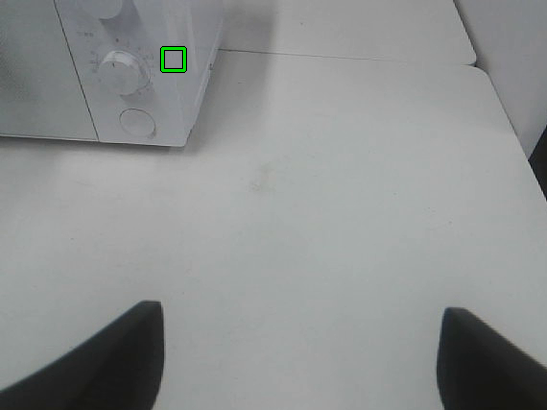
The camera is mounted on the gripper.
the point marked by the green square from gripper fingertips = 398 mm
